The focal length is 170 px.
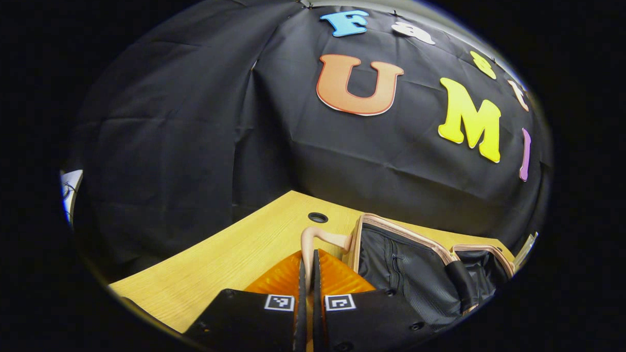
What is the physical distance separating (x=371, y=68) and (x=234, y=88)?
0.483m

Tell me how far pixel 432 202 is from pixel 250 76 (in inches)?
32.12

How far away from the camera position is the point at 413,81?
39.0 centimetres

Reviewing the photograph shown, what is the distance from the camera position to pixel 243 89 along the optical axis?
1.555ft

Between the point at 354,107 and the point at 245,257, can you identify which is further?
the point at 354,107

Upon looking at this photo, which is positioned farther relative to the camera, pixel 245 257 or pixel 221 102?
pixel 221 102

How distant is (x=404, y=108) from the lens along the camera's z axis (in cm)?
41.7

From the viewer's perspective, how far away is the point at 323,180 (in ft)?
1.686

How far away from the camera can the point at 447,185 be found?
0.396 metres

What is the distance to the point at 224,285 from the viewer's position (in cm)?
12.1

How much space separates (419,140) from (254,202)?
629 mm

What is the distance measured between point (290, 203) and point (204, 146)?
34.1cm

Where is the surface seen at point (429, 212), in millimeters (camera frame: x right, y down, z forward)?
(392, 136, 432)

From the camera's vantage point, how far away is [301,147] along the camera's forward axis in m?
0.509

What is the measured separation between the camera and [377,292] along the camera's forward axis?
6.0 cm

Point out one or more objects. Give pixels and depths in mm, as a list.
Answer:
- wooden table (227, 256): 172 mm
- suitcase (412, 267): 179 mm

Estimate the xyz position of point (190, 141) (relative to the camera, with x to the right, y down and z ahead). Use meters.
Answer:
(-0.367, -0.122, 0.378)
